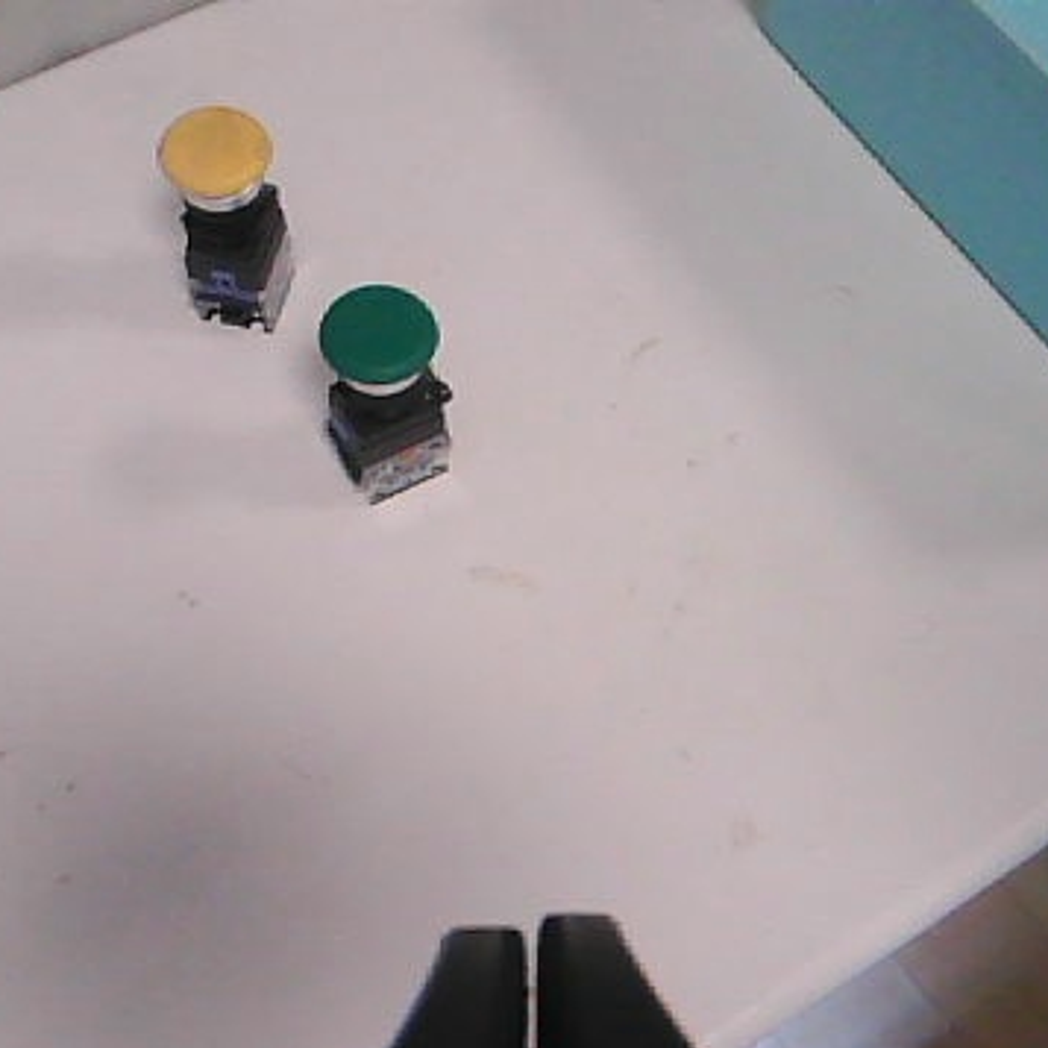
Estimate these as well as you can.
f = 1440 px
Operator: If this image were projected onto a see-through screen, is the cap at pixel (212, 154) on the right or left for viewers on the projector's side?
1: left
2: right
Robot: 1
Operator: If the two vertical halves of the frame changed places, would the cap at pixel (212, 154) be found to the right of the centre line?
1: no
2: yes
Robot: 2
